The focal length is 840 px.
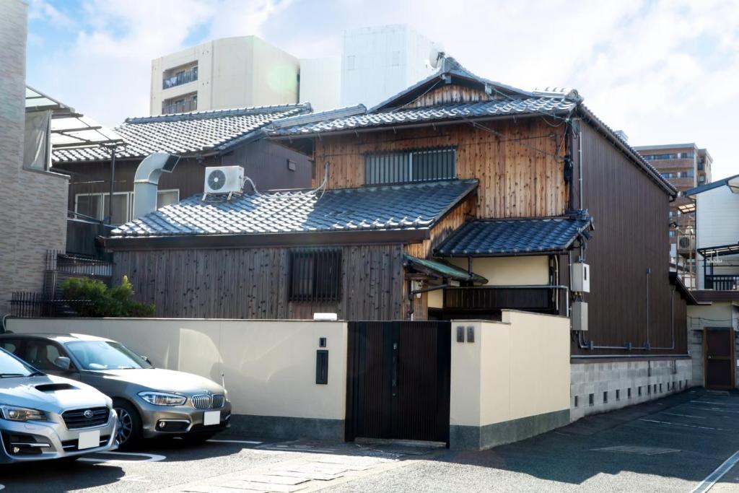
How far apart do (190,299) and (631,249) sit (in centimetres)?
1282

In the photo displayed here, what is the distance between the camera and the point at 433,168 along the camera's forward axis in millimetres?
19750

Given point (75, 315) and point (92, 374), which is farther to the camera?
point (75, 315)

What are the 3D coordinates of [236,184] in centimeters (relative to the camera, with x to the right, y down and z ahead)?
(-321, -149, 2016)

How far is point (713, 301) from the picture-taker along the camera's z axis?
31.4 meters

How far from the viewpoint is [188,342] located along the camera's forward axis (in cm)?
1358

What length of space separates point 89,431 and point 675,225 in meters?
27.8

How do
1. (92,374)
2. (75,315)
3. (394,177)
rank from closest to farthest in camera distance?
(92,374), (75,315), (394,177)

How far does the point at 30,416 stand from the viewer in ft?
29.5

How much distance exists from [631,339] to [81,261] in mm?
14494

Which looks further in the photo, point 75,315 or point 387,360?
point 75,315

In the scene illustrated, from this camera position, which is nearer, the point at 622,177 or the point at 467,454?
the point at 467,454

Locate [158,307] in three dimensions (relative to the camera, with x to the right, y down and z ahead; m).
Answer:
(-4.54, 1.30, 17.98)

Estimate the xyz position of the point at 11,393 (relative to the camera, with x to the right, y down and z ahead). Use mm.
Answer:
(-3895, 1596, 9117)

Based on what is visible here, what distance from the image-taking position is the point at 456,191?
1838 cm

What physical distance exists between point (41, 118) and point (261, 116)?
364 inches

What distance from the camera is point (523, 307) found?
17422mm

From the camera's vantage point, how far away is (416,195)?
1842cm

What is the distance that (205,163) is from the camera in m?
23.4

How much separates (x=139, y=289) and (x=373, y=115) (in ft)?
23.6

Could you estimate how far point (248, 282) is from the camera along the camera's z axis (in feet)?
56.8

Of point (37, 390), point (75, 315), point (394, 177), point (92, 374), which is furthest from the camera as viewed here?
point (394, 177)

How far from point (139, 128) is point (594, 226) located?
51.8 ft
